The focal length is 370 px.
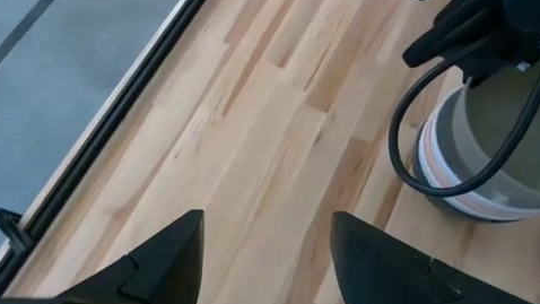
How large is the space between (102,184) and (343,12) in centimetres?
47.2

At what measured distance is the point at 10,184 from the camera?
1400mm

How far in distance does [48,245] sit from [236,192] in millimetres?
271

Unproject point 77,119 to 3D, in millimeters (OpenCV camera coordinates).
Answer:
(-830, -142, 1516)

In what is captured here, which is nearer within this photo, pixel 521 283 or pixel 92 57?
pixel 521 283

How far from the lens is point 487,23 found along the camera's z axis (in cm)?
25.3

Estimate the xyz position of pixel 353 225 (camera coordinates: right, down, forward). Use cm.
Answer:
(2.1, 1.9, 9.6)

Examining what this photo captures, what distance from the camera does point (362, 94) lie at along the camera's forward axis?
0.56m

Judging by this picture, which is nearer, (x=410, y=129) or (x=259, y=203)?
(x=259, y=203)

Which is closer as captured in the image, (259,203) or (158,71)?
(259,203)

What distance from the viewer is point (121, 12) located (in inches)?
69.21

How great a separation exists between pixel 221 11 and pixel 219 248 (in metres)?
0.40

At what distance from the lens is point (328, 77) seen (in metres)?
0.57

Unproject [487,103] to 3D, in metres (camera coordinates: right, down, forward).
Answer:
(0.204, -0.045, 0.362)

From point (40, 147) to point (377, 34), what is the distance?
143.9cm

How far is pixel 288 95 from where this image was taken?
56.3cm

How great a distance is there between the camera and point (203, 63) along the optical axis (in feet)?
1.93

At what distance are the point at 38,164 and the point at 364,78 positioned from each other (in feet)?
4.61

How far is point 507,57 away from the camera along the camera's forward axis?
0.26m

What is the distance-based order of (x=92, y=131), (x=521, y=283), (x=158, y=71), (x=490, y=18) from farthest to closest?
(x=158, y=71) > (x=92, y=131) > (x=521, y=283) > (x=490, y=18)

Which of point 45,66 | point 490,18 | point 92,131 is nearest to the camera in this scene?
point 490,18

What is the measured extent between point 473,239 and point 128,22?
5.692ft

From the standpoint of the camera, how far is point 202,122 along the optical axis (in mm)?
546
